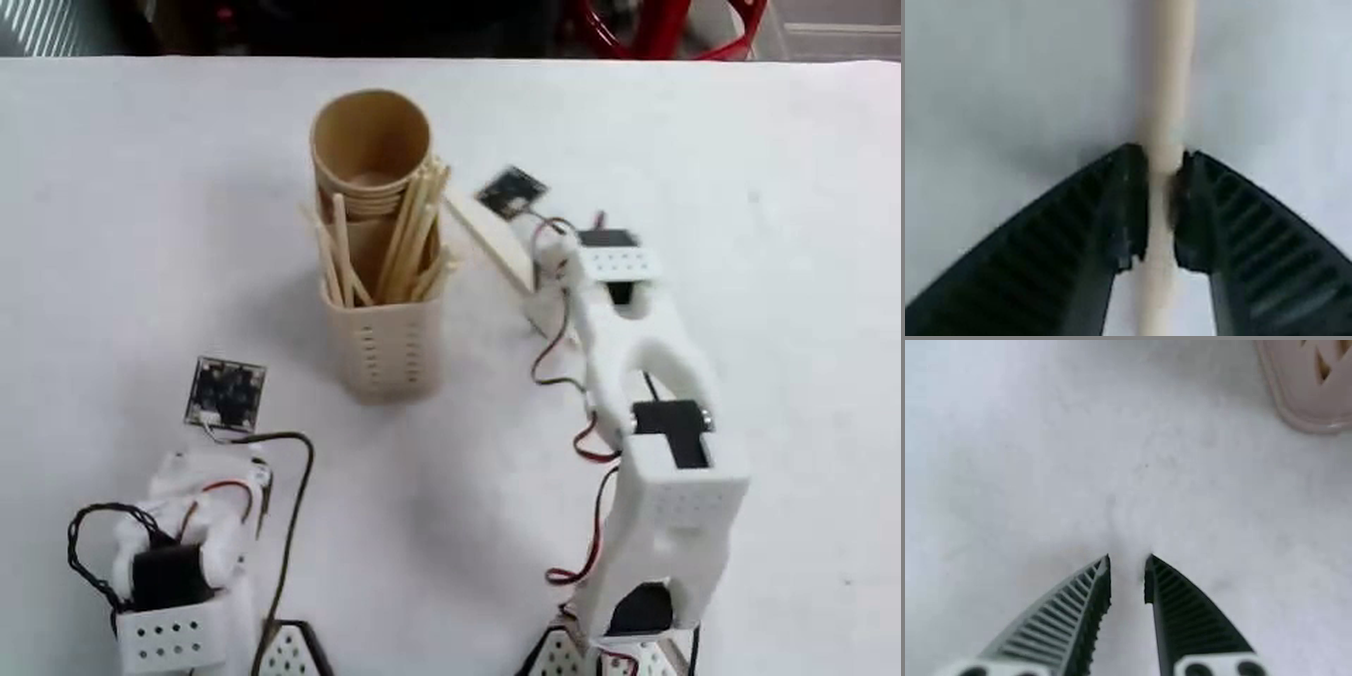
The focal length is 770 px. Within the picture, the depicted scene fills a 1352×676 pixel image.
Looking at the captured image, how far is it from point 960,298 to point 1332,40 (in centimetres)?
7.2

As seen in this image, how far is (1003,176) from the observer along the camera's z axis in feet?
0.448

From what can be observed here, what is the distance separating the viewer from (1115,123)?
13.4cm

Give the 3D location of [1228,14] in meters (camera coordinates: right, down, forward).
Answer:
(0.016, -0.025, 0.126)

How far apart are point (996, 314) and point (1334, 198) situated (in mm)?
70

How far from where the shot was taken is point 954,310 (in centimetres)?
10.0

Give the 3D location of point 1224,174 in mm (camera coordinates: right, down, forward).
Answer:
(15, 1, 121)

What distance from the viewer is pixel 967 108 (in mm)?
129

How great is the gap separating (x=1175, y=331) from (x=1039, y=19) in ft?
0.234

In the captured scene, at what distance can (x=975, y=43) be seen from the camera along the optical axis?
124 mm

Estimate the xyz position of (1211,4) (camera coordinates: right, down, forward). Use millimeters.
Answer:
(14, -27, 125)

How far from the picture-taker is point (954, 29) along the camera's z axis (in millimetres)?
123

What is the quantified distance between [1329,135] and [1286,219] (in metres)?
0.030

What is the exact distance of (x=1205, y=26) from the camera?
12.7 centimetres

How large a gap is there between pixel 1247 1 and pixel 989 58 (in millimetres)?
43

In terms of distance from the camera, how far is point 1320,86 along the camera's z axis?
0.433 ft

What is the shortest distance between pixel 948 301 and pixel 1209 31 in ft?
0.193

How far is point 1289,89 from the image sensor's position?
0.433ft
